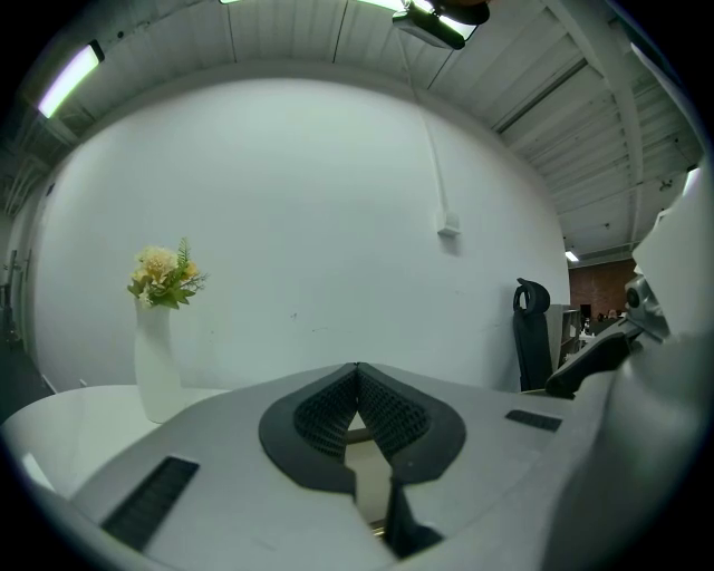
Please identify which of the spot at (239, 229) and the spot at (500, 328) is nearest the camera. Reply in plain English.
Answer:
It's the spot at (239, 229).
Which of the spot at (321, 342) and the spot at (476, 296) is the camera farther from? Reply in plain English.
Answer:
The spot at (476, 296) is more distant.
Along the viewing direction, how far away is the spot at (495, 351) in millimeters? Reply in plain English.
Answer:
Close to 616 millimeters.
What is the depth value of the spot at (317, 289) in millimeters? Reply in plain English.
Answer:
It's 477 millimeters away.
In this picture, how far from the camera is the spot at (365, 294) in millimeters? Reply in plain English.
Answer:
Estimated at 505 millimeters.
Distance from the spot at (365, 294) to the spot at (239, 229) in millimeters? Reply in plain English.
Answer:
Around 439 millimeters, point to point.
